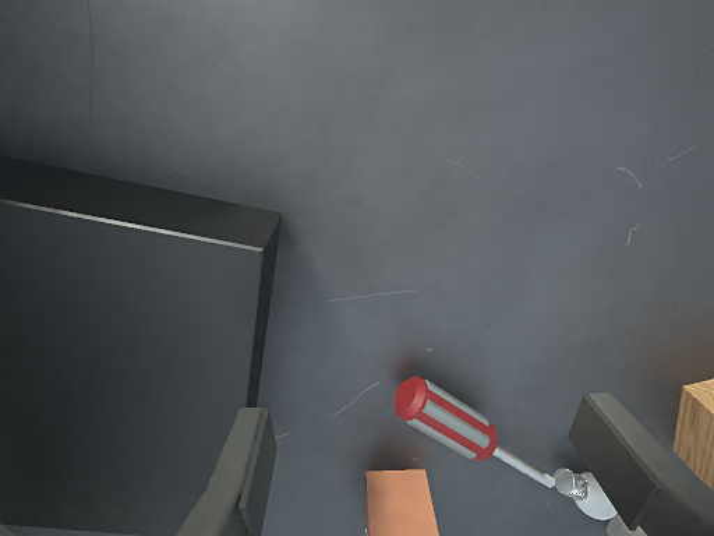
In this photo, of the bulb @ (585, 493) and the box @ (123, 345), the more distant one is the bulb.
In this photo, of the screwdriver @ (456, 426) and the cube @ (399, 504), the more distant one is the cube.
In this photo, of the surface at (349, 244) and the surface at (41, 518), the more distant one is the surface at (41, 518).
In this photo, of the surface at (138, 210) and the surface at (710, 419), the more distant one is the surface at (710, 419).
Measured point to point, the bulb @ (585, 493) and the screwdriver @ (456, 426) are 109 millimeters apart.
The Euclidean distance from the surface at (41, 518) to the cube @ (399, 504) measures 181 millimeters.
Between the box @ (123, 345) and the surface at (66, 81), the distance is 91 millimeters.
